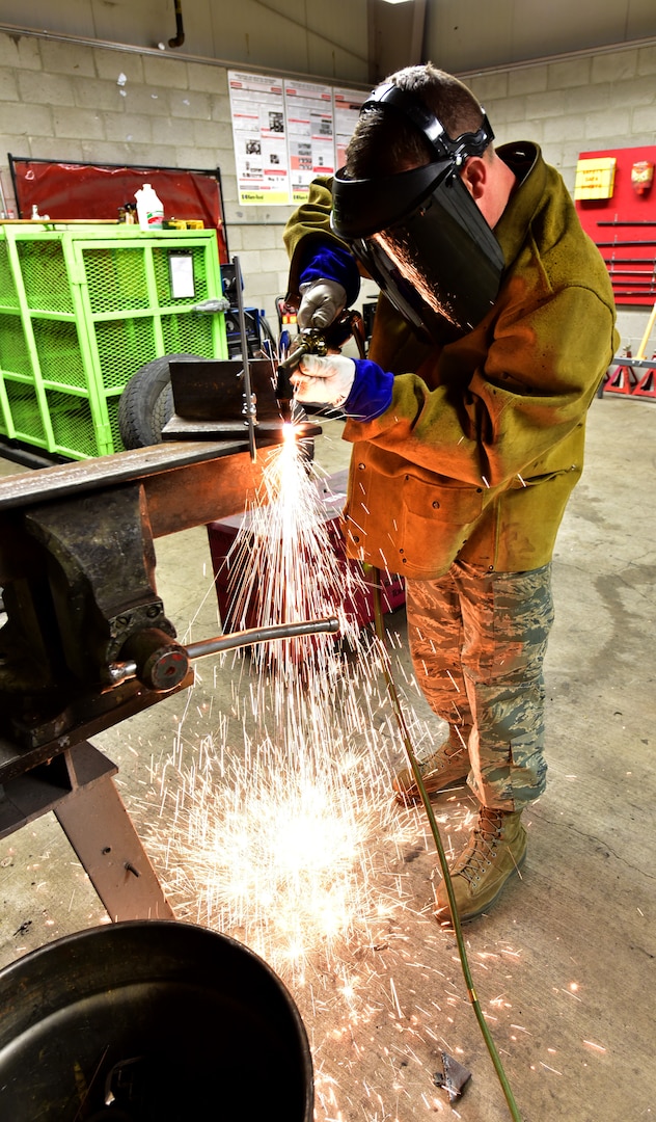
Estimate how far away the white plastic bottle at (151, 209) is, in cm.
525.8
